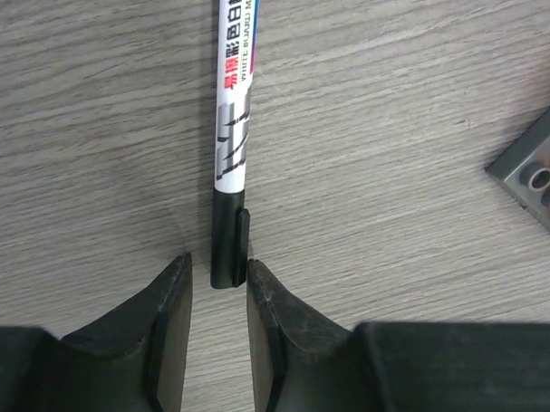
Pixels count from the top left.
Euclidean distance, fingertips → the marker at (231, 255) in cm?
0.9
